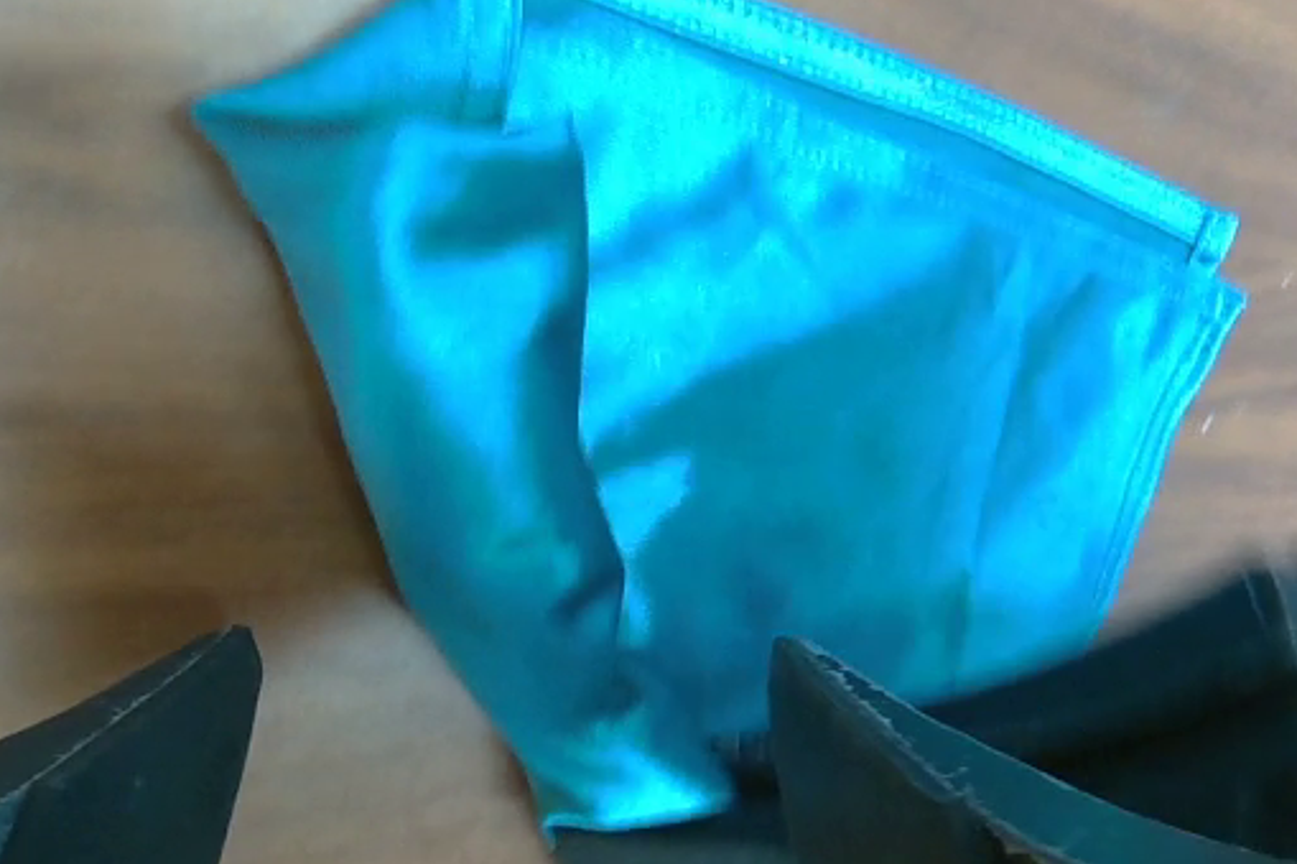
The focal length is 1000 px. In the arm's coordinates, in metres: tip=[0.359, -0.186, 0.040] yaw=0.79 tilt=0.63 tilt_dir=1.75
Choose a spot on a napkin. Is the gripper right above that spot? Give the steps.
Napkin: at (803, 360)
Going straight down, the gripper lands at: (480, 621)
Offset right in the picture ≈ 0.068 m
Offset up in the picture ≈ 0.035 m
Picture right, in the arm's axes = (cos(yaw), sin(yaw)) = (cos(0.79), sin(0.79)) = (0.704, 0.710)
Picture up, in the arm's axes = (-sin(yaw), cos(yaw)) = (-0.710, 0.704)
Move = offset right · picture right + offset up · picture up = 0.068 · (0.704, 0.710) + 0.035 · (-0.710, 0.704) = (0.023, 0.073) m
Target = tip + move = (0.359, -0.186) + (0.023, 0.073) = (0.382, -0.113) m
Distance to move = √(0.023² + 0.073²) = 0.077 m
Lined up (within 0.02 m)? 0.077 ≥ 0.02, so no
